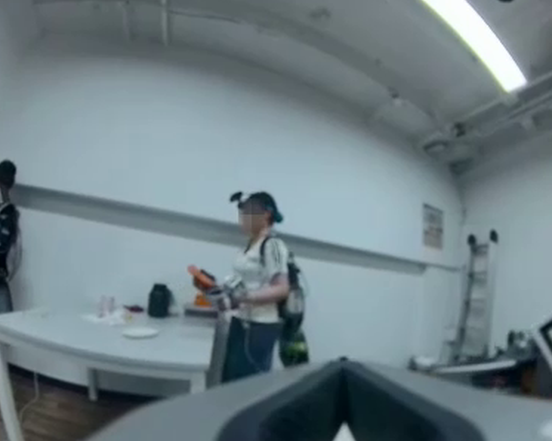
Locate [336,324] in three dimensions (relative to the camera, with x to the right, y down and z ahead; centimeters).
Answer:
(53.6, 98.7, 190.1)

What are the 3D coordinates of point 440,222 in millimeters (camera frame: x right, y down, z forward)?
(2178, -26, 2467)

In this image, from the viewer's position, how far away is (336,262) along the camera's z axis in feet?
6.672

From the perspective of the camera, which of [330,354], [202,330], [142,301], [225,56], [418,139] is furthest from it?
[418,139]

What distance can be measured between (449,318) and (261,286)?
2.833m

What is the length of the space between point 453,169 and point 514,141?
3.387 feet

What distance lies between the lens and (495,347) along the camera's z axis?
1501mm

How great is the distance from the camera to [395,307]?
211.2 centimetres

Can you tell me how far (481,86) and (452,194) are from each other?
1.601m

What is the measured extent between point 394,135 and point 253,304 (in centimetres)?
262.3

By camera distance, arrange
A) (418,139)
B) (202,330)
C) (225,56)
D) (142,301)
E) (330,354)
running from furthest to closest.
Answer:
(418,139), (225,56), (330,354), (142,301), (202,330)

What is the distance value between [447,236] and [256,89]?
296.2cm

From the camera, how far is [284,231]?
6.284 feet

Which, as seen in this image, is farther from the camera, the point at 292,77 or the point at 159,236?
the point at 292,77

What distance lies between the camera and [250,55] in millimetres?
2105

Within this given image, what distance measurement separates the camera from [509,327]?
1513 millimetres

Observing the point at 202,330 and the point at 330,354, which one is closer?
the point at 202,330

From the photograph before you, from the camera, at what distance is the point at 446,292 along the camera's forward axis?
7.619ft

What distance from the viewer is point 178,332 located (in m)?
1.107

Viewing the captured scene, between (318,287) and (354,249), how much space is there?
53.5 centimetres

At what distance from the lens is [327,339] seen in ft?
6.063

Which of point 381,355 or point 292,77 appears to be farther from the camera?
point 292,77

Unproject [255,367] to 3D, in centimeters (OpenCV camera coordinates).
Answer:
(-14.3, 73.8, 102.1)
